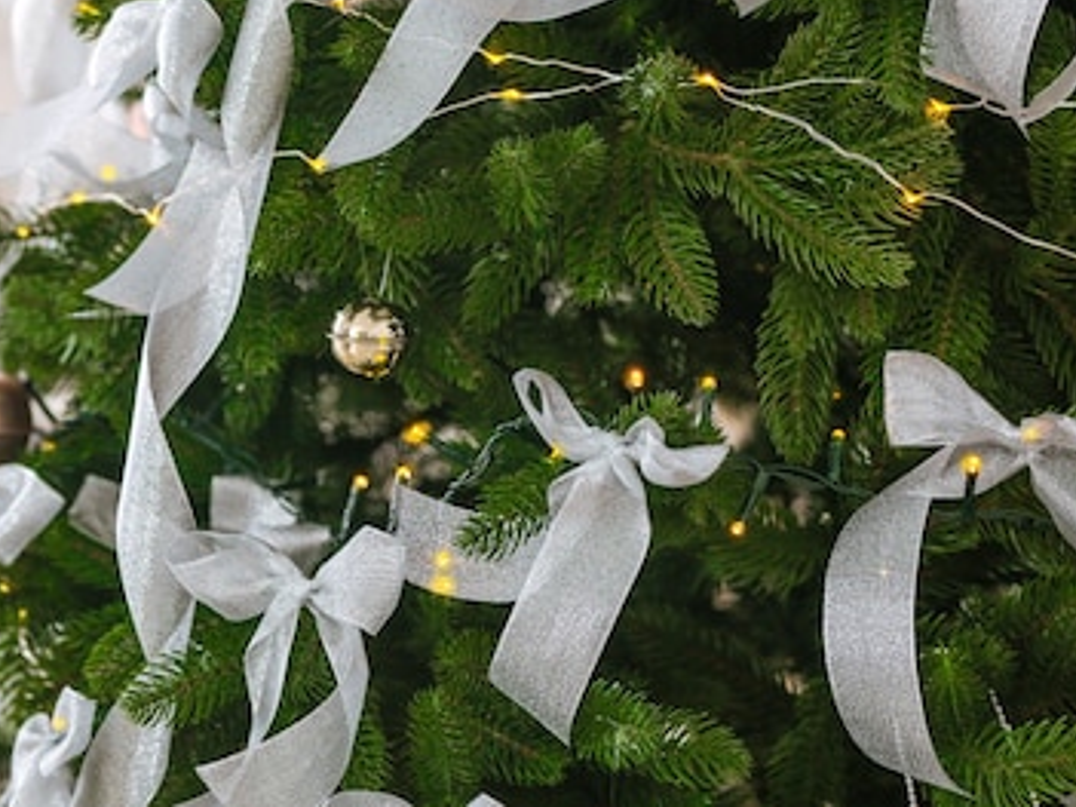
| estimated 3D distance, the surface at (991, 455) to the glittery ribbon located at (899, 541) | 0.06 meters |
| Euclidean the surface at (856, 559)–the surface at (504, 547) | 0.16 meters |
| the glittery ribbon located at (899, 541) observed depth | 1.68 meters |
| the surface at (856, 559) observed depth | 1.69 meters |
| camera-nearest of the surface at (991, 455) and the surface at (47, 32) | the surface at (991, 455) |
